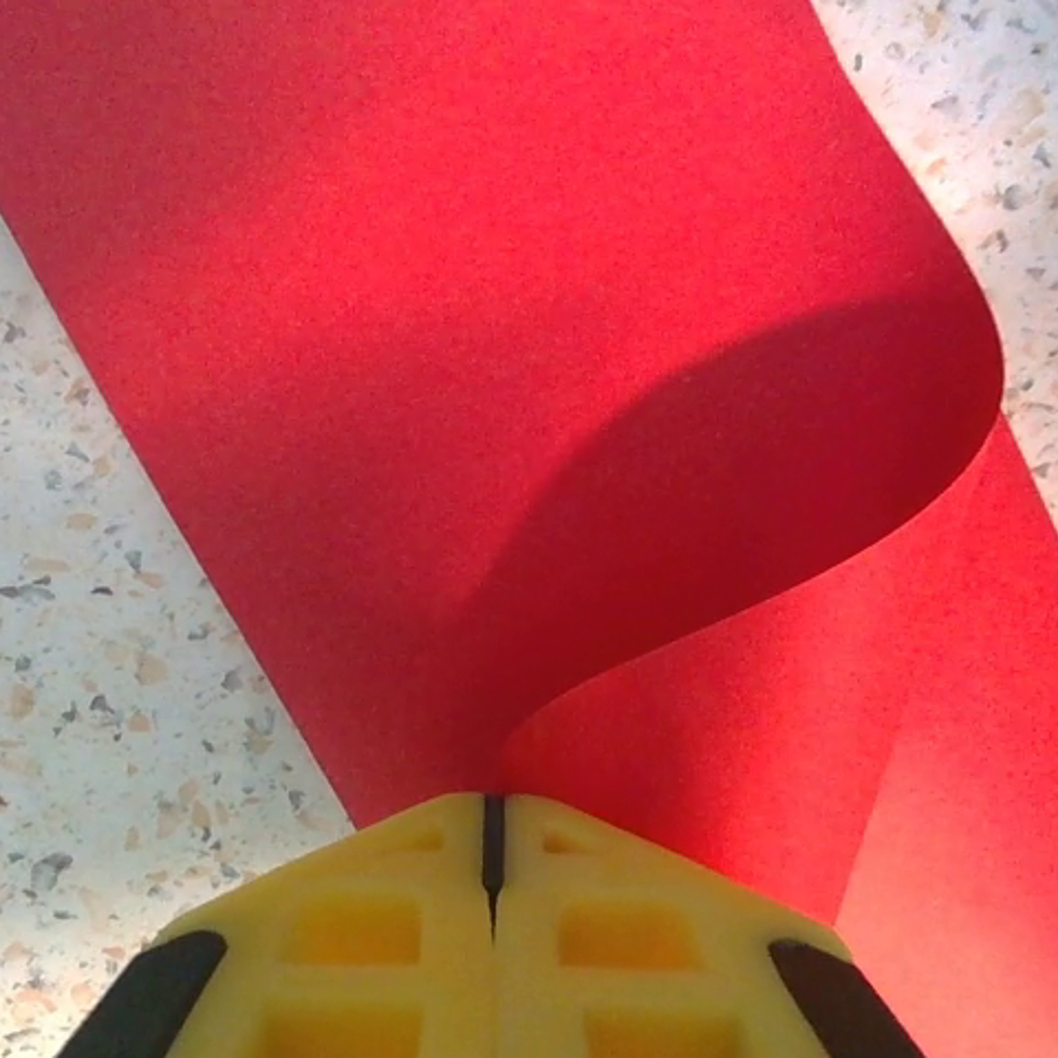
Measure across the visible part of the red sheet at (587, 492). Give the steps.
True size ≈ 9.8 cm
Edge pixels: (269, 674), (968, 276)
Size in the image = √((968 - 269)² + (674 - 276)²) = 804 px
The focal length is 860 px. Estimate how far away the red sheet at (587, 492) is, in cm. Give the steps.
Distance = focal length · true size / size in the image = 860 · 9.8 / 804 = 10.5 cm
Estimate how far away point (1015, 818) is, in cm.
11.0
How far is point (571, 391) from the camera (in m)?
0.104
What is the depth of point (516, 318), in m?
0.102
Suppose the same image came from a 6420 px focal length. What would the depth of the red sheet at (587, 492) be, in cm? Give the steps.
Distance = focal length · true size / size in the image = 6420 · 9.8 / 804 = 78.3 cm
